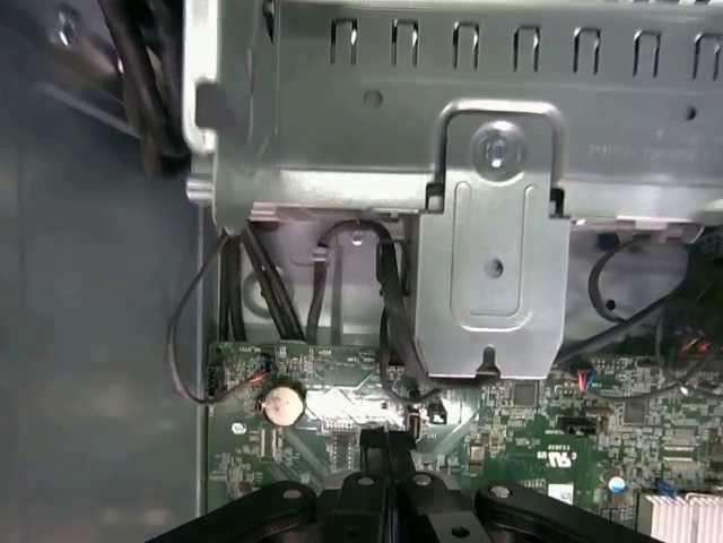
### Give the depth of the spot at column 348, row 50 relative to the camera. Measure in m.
I'd say 0.139 meters.

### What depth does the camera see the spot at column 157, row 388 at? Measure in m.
It's roughly 0.179 meters from the lens.

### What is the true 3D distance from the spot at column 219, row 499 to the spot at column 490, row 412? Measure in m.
I get 0.150 meters.

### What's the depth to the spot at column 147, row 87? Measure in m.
Approximately 0.116 meters.

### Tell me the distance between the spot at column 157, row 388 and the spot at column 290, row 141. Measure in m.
Straight line: 0.112 meters.

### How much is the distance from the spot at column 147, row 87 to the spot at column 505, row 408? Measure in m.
The distance is about 0.211 meters.

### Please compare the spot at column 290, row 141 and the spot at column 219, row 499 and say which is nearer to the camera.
It looks like the spot at column 290, row 141 is nearer.

